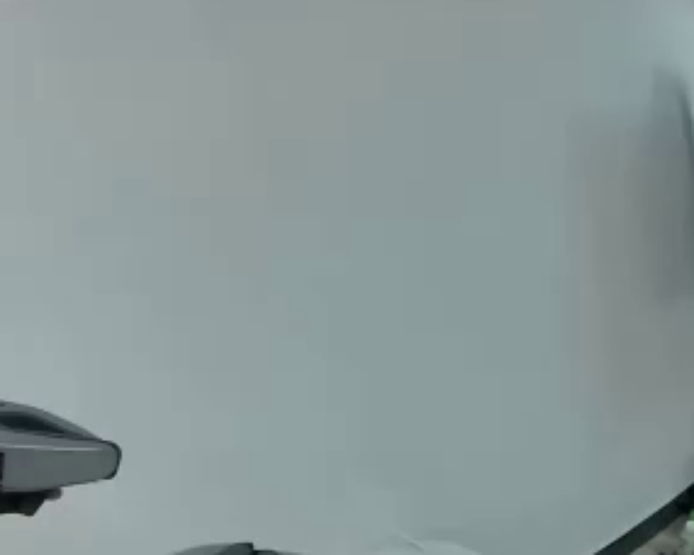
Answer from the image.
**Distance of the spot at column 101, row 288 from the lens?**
58.2 centimeters.

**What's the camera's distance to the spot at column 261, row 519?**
63.3 centimeters.

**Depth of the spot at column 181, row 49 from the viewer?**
65.7 centimeters.

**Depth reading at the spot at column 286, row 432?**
66.2 centimeters.

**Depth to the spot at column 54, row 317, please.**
55.0 centimeters.

